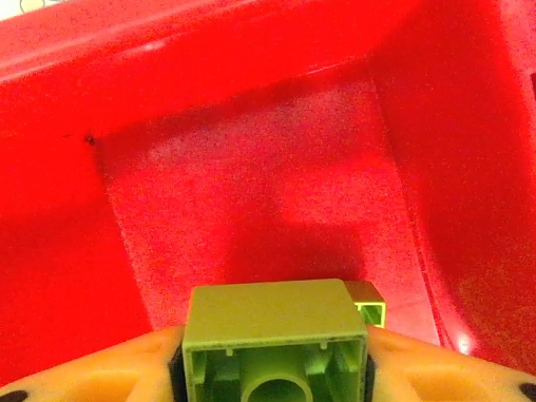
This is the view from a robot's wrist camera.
Suppose the image were accidentally flipped left-to-right. On which side of centre would the red bin near 51,78 then be, left or right?
right
If a spotlight crossed the photo starting at the right edge, would it light the red bin near 51,78 before or after lighting the centre?
after
